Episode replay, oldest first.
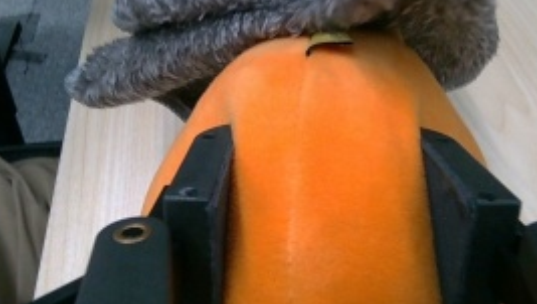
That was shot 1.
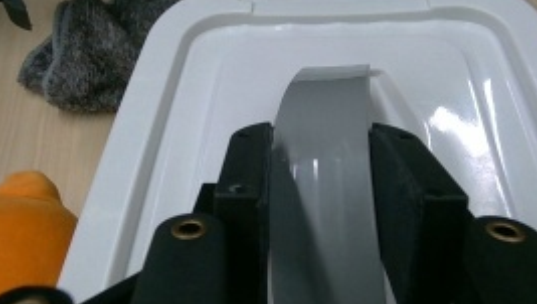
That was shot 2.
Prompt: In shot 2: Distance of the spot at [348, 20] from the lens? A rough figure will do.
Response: 19 cm

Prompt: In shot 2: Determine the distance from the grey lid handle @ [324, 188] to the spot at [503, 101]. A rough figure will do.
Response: 11 cm

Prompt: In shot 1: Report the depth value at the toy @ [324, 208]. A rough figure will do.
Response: 8 cm

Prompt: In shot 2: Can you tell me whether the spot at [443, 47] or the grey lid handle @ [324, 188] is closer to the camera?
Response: the grey lid handle @ [324, 188]

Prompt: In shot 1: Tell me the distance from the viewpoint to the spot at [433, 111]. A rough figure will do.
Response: 10 cm

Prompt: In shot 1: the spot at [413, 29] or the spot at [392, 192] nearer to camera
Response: the spot at [392, 192]

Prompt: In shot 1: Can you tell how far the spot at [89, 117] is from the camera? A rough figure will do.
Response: 25 cm

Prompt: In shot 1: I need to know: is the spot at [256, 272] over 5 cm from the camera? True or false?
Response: true

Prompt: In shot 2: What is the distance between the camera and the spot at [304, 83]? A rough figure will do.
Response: 13 cm

